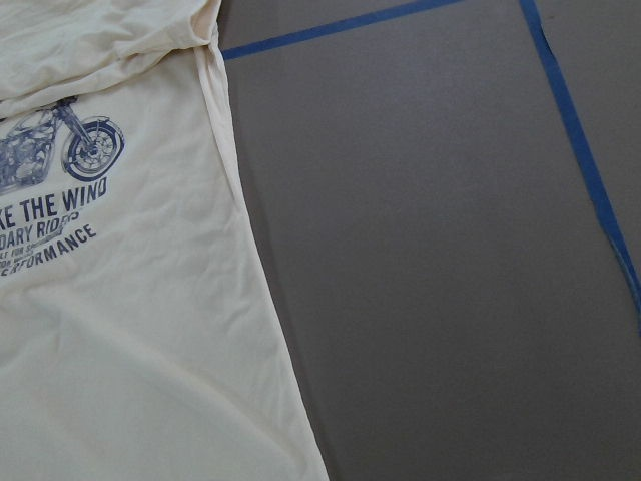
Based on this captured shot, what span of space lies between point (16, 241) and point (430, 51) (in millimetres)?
331

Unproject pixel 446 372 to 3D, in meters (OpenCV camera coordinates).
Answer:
(0.072, 0.077, 0.266)

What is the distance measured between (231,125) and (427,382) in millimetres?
224

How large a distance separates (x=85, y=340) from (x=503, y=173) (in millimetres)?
293

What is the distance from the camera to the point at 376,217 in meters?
0.30

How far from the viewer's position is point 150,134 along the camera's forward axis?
0.35 meters

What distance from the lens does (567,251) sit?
27.5 cm

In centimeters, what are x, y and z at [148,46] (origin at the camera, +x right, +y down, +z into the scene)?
(-13.5, -15.0, 36.2)

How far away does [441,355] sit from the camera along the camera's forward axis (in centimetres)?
27.0

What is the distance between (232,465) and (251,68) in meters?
0.28

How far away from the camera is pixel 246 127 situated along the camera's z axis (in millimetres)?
342

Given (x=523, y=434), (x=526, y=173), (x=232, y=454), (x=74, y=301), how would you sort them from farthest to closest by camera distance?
(x=74, y=301) > (x=526, y=173) > (x=232, y=454) > (x=523, y=434)

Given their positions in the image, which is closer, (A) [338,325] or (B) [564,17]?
(A) [338,325]

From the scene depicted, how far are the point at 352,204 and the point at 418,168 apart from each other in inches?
1.97

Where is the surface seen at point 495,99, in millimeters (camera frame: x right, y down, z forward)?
(117, -94, 313)

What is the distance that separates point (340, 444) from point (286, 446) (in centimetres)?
3.1

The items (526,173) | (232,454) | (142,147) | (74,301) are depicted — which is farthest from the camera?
(142,147)

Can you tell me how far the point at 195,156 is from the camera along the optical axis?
1.116 feet

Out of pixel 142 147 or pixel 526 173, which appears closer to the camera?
pixel 526 173

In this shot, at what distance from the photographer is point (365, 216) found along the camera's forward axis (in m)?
0.30

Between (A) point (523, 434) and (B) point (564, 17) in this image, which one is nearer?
(A) point (523, 434)

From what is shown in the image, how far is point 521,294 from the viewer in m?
0.27

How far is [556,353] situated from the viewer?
10.19 inches
